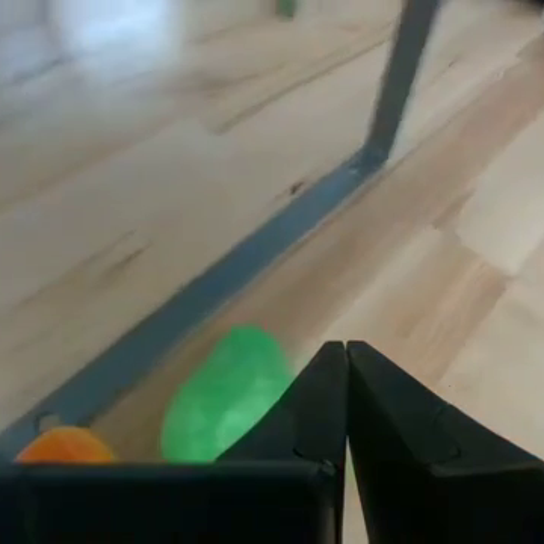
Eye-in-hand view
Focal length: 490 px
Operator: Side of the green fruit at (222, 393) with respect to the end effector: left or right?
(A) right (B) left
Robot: (B)
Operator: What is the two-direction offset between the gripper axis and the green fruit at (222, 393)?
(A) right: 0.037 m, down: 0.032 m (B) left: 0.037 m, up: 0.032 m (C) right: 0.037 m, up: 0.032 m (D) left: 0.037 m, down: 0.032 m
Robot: (D)
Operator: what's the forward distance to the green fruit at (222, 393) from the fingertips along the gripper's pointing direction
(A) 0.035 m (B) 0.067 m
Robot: (A)
